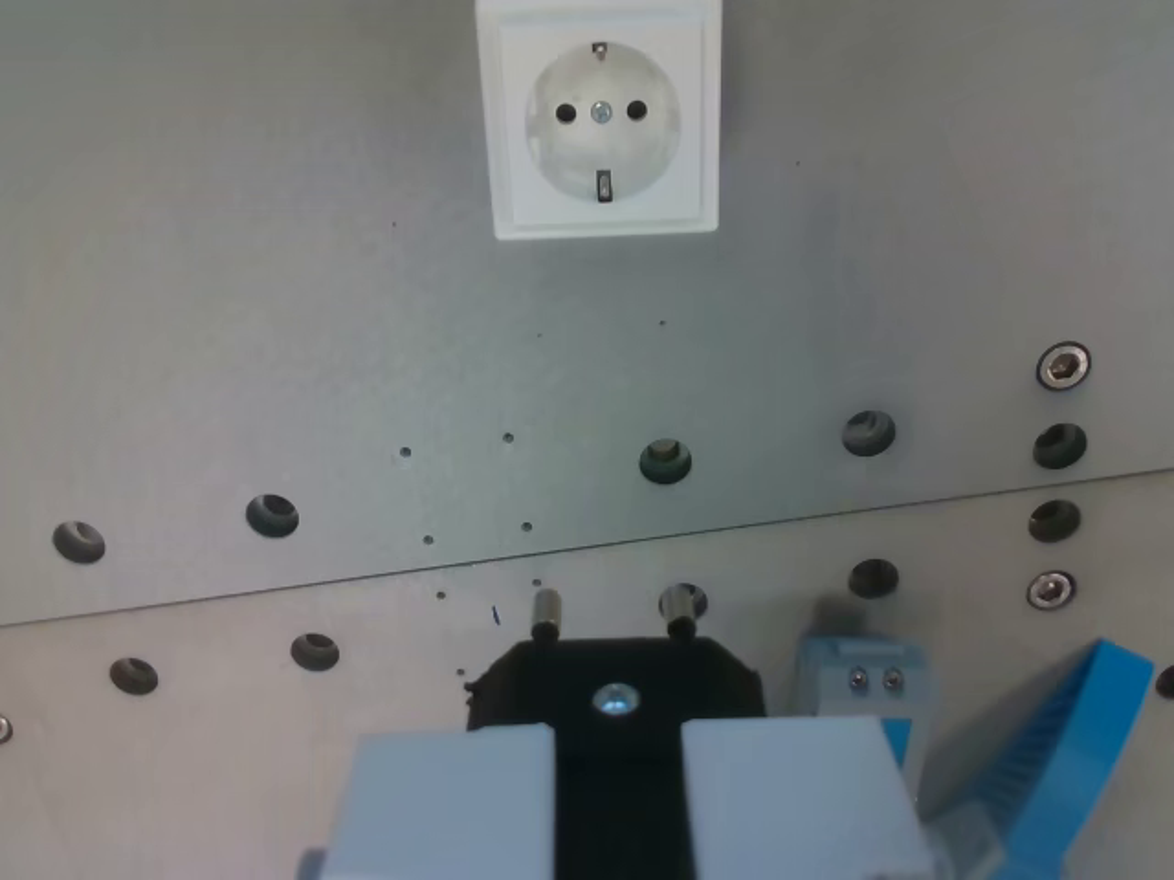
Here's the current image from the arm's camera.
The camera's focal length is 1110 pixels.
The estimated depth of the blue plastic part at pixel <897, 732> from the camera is 15.5in.
